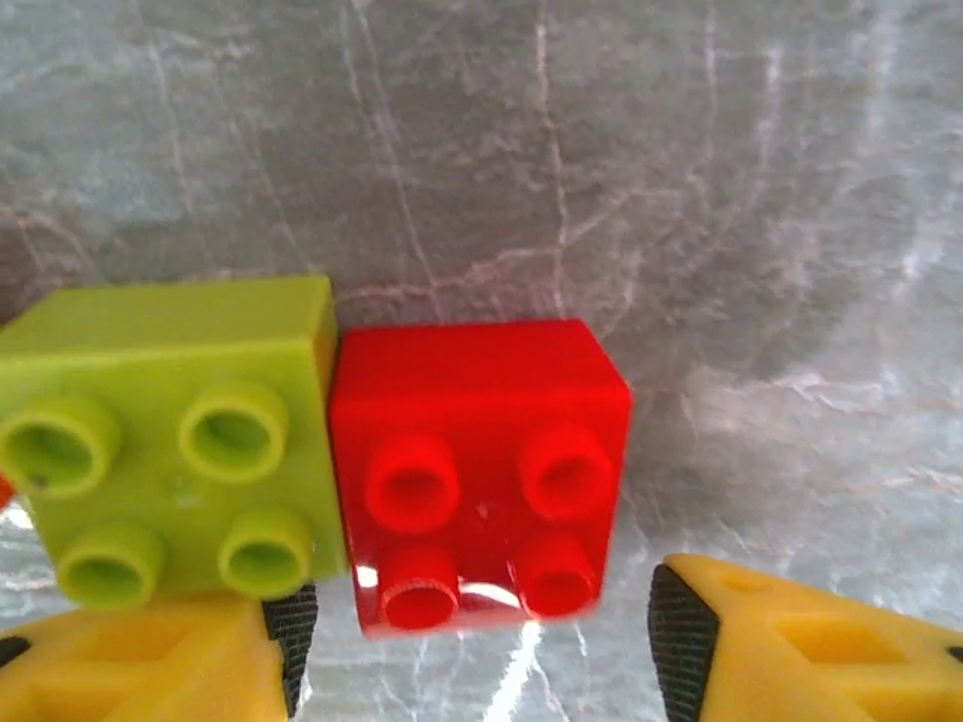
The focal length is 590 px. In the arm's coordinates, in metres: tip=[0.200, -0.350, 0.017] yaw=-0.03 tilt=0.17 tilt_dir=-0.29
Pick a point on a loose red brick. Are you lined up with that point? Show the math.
Loose red brick: at (479, 467)
Spot straight below the gripper: (477, 560)
Offset right in the image ≈ -0.002 m
Offset up in the image ≈ 0.034 m
Image right, in the arm's axes = (cos(yaw), sin(yaw)) = (cos(-0.03), sin(-0.03)) = (1.000, -0.030)
Image up, in the arm's axes = (-sin(yaw), cos(yaw)) = (0.030, 1.000)
Move = offset right × image right + offset up × image up = -0.002 × (1.000, -0.030) + 0.034 × (0.030, 1.000) = (-0.001, 0.034) m
Goal = tip + move = (0.200, -0.350) + (-0.001, 0.034) = (0.199, -0.316) m
Length of the move = √((-0.001)² + 0.034²) = 0.034 m
Lined up (within 0.02 m)? 0.034 ≥ 0.02, so no
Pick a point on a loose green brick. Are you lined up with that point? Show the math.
Loose green brick: at (166, 436)
Spot straight below the gripper: (477, 560)
Offset right in the image ≈ -0.033 m
Offset up in the image ≈ 0.042 m
Image right, in the arm's axes = (cos(yaw), sin(yaw)) = (cos(-0.03), sin(-0.03)) = (1.000, -0.030)
Image up, in the arm's axes = (-sin(yaw), cos(yaw)) = (0.030, 1.000)
Move = offset right × image right + offset up × image up = -0.033 × (1.000, -0.030) + 0.042 × (0.030, 1.000) = (-0.032, 0.043) m
Goal = tip + move = (0.200, -0.350) + (-0.032, 0.043) = (0.168, -0.307) m
Length of the move = √((-0.032)² + 0.043²) = 0.054 m
Lined up (within 0.02 m)? 0.054 ≥ 0.02, so no
